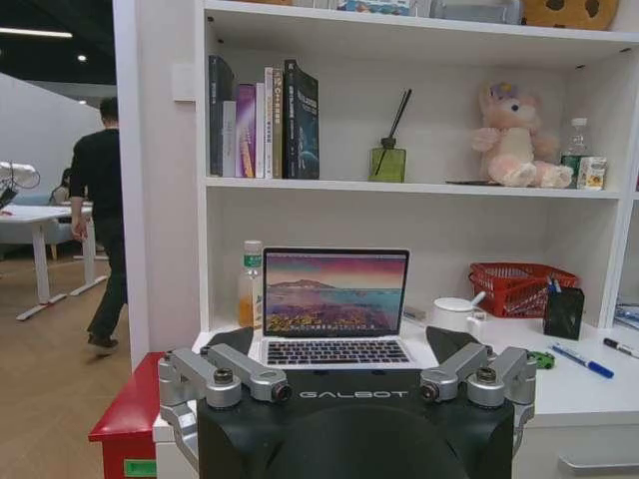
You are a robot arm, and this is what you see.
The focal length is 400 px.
Estimate the camera's range to pixel (500, 94).

102.6 centimeters

Checking: how far is pixel (587, 202) from my camera right now?

102.5 centimeters

Pixel (318, 23) is how far from the camera?

81.4 centimeters

Relative to the camera, is pixel (580, 311) farther off than pixel (381, 193)? (yes/no)

no

